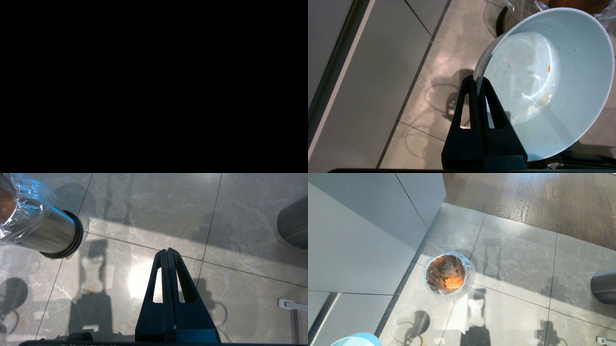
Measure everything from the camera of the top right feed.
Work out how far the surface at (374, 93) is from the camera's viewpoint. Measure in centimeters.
34.1 centimetres
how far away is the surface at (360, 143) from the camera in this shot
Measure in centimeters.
37.4 centimetres
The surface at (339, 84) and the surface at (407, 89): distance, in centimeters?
29.8 centimetres
